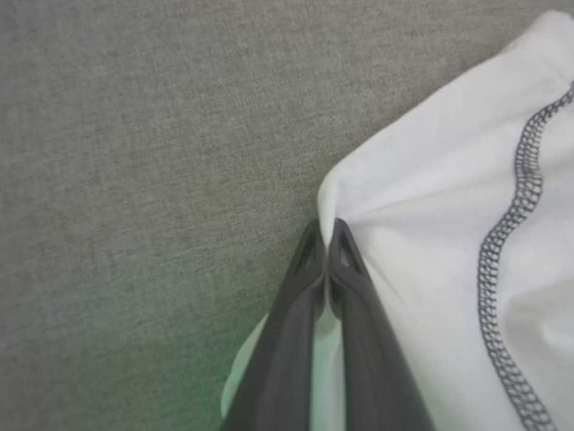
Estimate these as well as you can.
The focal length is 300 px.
Along the viewing direction, how far away is the spot at pixel (84, 134) in centimetres?
9.9
Tell me the distance from the viewpoint to the spot at pixel (421, 168). In centimetres, please.
10.8
Report the depth value at the spot at pixel (36, 367). In centimetres, please.
9.7
Could you check if the spot at pixel (560, 306) is closer to the camera than 6.8 cm? Reply YES or NO.
NO.
Along the viewing direction, how far away is the spot at pixel (296, 107) in centimetres?
9.9
distance from camera to the spot at pixel (241, 259) in centimetres?
9.7
Quick check: how far is the spot at pixel (550, 245) from the spot at pixel (36, 367) in centimetres?
18.3
Find the depth of the spot at pixel (550, 245). In centimetres, please.
10.5
